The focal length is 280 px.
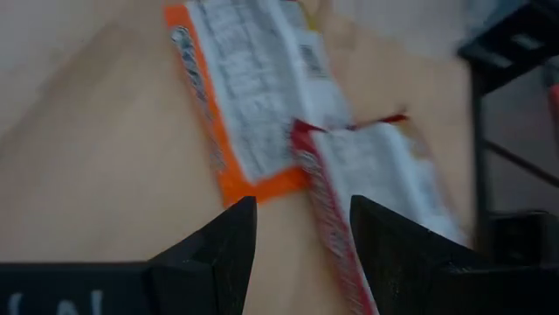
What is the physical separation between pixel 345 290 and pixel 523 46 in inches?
21.85

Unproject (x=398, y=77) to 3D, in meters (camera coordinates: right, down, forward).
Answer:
(0.121, -0.085, 0.291)

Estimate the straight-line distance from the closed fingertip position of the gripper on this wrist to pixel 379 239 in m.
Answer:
0.034

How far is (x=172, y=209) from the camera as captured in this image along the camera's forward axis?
0.169 meters

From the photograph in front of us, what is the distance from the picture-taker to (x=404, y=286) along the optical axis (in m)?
0.068

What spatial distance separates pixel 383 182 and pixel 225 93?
4.65 inches

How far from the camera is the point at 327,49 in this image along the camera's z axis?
270 millimetres

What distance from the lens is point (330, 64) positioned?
0.263m

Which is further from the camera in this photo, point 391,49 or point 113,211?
point 391,49

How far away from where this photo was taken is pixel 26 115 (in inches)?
6.33

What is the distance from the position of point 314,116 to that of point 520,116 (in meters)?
2.381

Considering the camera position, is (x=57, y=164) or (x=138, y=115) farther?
(x=138, y=115)

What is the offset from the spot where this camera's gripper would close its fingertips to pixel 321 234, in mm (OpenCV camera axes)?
(18, 32, 87)

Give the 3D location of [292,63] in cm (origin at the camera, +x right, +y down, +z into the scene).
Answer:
(0.8, -6.8, 19.9)

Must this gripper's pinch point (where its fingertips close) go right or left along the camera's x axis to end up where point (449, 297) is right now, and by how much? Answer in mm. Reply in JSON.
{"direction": "right", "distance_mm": 22}

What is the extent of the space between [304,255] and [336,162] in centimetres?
6.5

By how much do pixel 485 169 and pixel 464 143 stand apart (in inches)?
1.31

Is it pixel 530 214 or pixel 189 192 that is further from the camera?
pixel 530 214

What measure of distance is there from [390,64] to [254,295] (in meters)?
0.256

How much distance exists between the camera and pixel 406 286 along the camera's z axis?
0.067 metres

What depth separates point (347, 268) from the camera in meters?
0.168

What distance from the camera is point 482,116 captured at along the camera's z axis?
318 millimetres

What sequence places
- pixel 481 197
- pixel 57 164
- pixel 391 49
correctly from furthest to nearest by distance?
1. pixel 391 49
2. pixel 481 197
3. pixel 57 164

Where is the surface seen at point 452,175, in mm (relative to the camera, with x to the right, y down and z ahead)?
(161, 14, 264)

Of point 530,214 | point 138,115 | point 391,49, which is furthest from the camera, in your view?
point 391,49

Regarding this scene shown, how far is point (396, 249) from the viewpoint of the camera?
0.232 feet

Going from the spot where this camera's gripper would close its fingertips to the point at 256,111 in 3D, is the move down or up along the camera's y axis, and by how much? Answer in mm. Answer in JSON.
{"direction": "up", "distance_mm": 51}
